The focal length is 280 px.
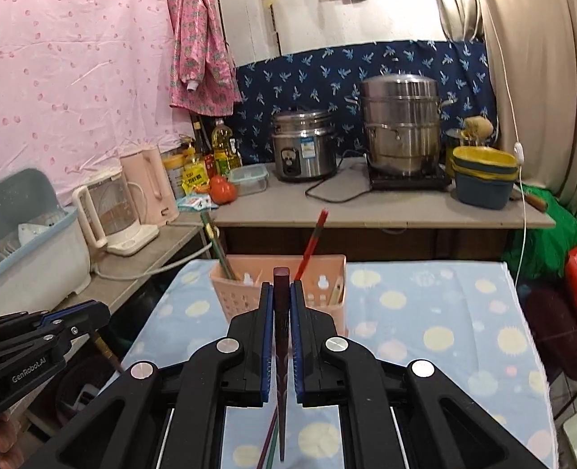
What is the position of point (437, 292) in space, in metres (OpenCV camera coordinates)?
(0.281, 0.111, 0.466)

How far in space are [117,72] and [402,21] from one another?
1.248 metres

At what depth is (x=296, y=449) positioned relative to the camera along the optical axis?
0.265 m

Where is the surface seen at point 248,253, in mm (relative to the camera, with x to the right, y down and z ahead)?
(-145, 70, 1008)

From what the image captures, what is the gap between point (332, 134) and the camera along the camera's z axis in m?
0.994

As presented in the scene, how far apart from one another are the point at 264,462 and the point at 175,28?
1.509 m

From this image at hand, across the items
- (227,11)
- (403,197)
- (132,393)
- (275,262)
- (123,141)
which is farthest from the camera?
(227,11)

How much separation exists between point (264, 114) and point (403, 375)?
1326mm

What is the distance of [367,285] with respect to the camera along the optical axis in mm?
524

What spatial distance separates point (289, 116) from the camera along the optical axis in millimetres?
938

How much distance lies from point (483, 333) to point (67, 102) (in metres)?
1.202

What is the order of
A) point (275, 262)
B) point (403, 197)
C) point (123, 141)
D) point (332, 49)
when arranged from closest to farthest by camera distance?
point (275, 262) < point (403, 197) < point (123, 141) < point (332, 49)

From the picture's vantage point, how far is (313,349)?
8.1cm

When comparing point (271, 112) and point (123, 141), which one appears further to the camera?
point (271, 112)

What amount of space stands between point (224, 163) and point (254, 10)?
830 millimetres

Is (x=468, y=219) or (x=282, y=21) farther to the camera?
(x=282, y=21)

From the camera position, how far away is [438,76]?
905 mm

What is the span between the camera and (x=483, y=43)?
0.746m

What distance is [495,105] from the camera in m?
0.796

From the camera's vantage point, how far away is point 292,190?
982mm

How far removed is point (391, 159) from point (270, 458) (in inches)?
33.03

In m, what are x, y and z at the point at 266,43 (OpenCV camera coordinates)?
(-0.102, -0.940, 1.135)
